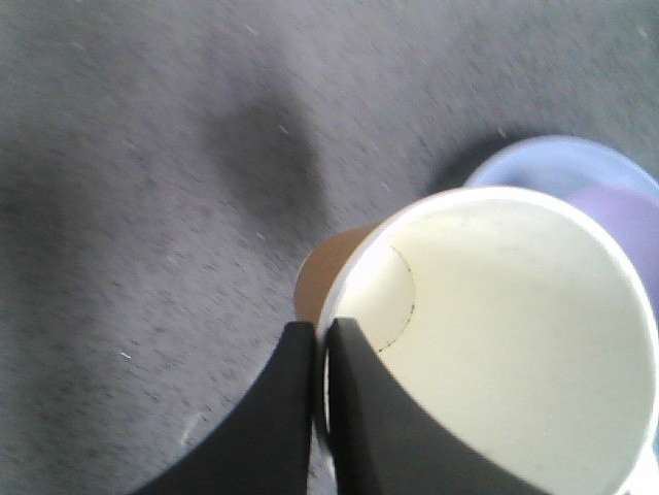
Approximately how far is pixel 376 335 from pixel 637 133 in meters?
0.349

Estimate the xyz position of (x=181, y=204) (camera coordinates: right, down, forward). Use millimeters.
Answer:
(-86, -14, 323)

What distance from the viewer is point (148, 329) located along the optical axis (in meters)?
0.302

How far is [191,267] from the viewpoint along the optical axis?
1.037 ft

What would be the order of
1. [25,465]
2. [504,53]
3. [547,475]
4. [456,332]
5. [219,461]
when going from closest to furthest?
[219,461], [547,475], [456,332], [25,465], [504,53]

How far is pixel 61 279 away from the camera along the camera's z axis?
296 mm

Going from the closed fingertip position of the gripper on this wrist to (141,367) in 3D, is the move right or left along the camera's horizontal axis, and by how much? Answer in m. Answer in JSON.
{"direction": "left", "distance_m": 0.102}

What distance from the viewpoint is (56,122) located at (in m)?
0.315

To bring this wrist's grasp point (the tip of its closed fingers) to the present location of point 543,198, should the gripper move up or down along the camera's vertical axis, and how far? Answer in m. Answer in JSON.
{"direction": "up", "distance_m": 0.037}

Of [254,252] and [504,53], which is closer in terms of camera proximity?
[254,252]

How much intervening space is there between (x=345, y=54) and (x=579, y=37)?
0.221 meters

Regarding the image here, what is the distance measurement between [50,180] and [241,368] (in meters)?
0.160

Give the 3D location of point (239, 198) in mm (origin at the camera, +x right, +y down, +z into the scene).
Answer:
(-52, -18, 334)

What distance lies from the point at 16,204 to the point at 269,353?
6.79 inches

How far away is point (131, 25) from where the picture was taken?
343 millimetres

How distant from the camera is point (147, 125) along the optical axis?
1.080 feet

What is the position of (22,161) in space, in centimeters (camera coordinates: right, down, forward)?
(-17.6, -3.9, 30.5)

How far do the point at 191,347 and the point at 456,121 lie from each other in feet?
0.826

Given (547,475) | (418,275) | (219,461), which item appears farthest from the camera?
(418,275)

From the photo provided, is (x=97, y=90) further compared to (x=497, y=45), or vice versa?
(x=497, y=45)

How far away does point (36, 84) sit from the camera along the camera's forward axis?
318 millimetres

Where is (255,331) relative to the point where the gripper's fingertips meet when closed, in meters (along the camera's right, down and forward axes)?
(-0.039, 0.035, 0.197)

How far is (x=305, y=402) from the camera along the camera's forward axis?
0.085 metres

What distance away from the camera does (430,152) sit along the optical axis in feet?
1.239

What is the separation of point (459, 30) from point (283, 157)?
0.188 meters

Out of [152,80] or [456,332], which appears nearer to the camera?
[456,332]

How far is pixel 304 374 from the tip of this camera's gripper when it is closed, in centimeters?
3.0
